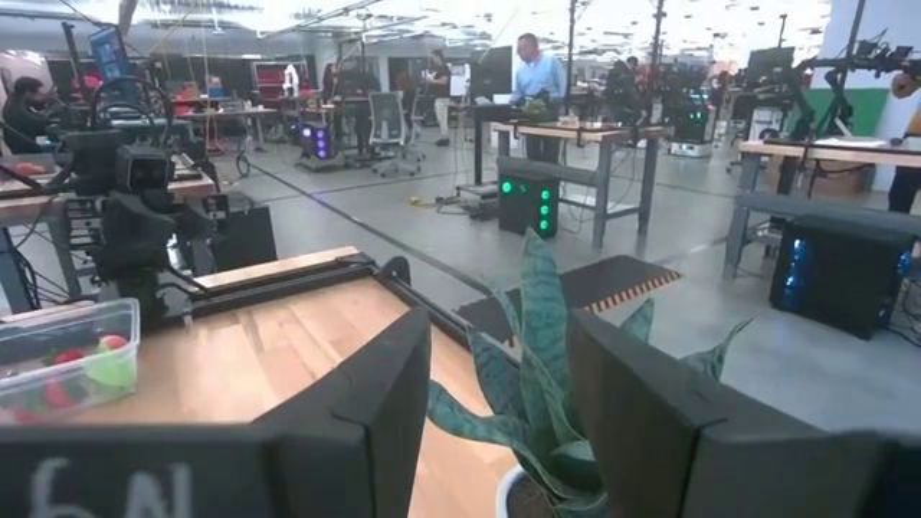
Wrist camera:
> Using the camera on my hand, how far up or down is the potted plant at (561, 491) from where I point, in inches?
6.1 down
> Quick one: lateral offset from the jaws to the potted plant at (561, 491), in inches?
1.8 right
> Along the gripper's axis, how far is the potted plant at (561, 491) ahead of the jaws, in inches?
3.9
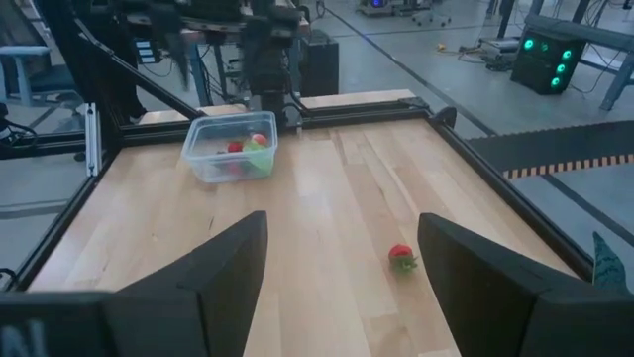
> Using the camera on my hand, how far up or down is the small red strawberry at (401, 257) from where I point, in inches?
7.5 down
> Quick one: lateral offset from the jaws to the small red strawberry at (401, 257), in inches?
4.0 right
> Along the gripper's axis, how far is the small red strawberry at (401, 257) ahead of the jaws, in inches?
10.3
